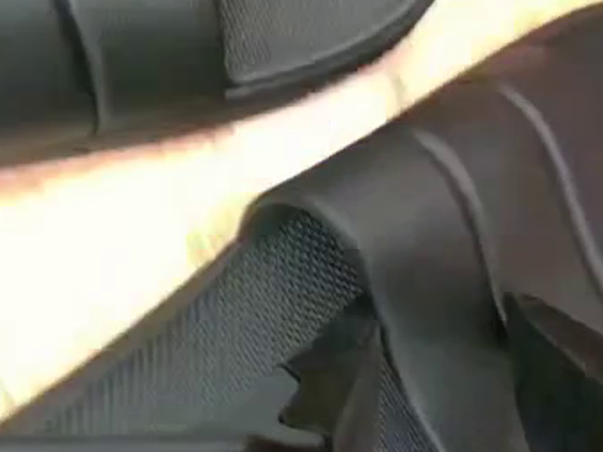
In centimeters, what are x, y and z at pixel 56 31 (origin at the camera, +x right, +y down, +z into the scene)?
(-4.2, -3.4, 10.7)

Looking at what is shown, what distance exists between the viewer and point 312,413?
0.207ft

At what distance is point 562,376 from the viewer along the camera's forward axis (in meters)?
0.074

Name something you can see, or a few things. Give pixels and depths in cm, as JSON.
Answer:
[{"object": "black slide", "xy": [529, 196], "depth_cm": 11.8}]

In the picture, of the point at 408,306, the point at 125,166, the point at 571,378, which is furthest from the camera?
the point at 125,166

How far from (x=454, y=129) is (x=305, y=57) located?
40 millimetres

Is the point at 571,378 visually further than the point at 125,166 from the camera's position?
No

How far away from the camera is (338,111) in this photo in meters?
0.156

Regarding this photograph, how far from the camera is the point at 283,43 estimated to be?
13.3 cm

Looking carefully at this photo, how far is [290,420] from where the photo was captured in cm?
6.1

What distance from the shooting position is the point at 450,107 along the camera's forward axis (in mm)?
121

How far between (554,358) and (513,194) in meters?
0.046

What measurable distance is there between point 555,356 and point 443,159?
0.047 meters

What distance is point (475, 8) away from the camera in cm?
16.4

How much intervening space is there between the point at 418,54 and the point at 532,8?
0.042 m

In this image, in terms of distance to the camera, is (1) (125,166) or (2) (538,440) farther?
(1) (125,166)

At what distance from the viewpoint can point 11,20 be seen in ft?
0.343

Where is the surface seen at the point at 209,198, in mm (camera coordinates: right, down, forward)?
(-22, -7, 150)
